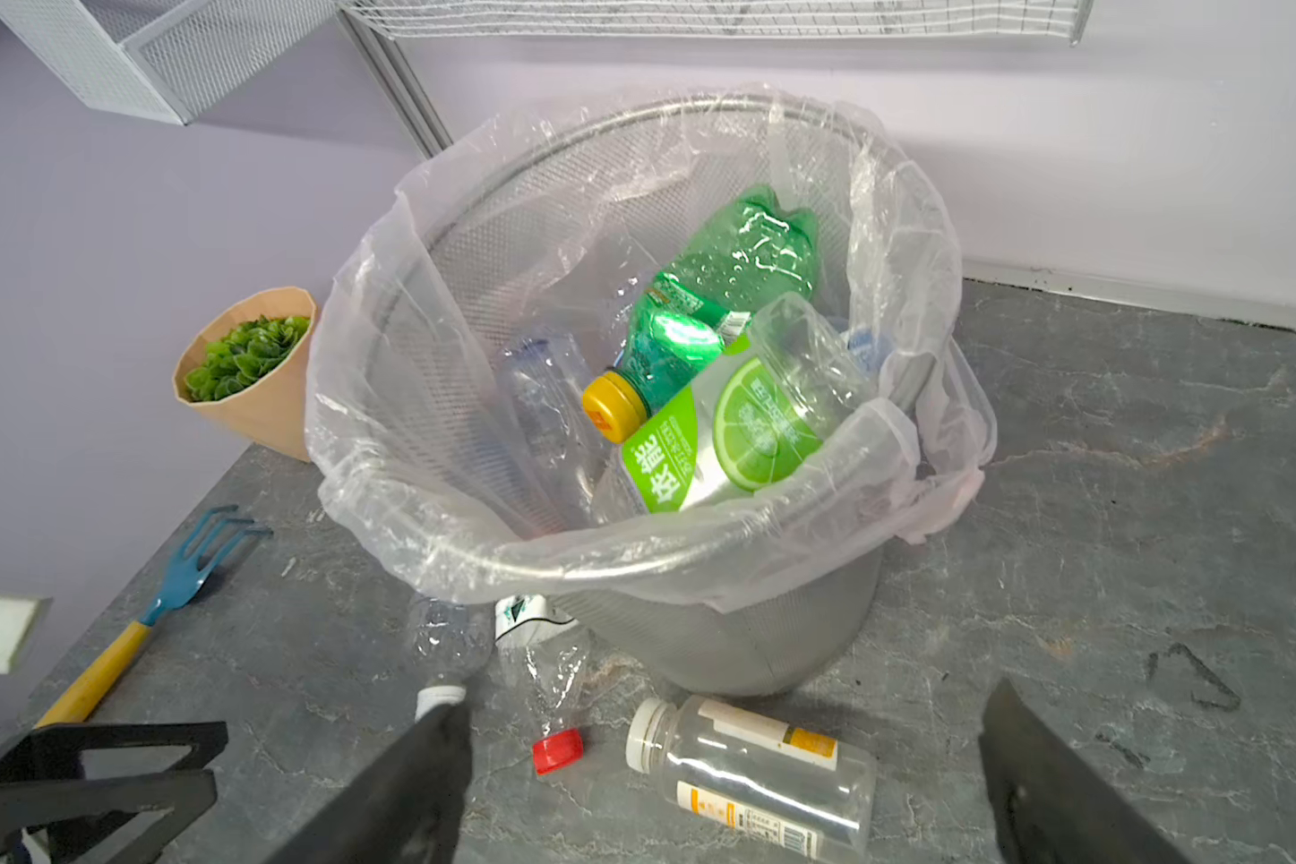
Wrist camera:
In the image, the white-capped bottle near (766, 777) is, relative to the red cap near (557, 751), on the right.
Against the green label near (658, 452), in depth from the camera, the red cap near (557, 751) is farther.
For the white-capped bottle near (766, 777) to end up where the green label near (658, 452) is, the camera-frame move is 5.0 centimeters left, 18.4 centimeters up and 10.0 centimeters back.
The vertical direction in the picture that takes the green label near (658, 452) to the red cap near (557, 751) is down.
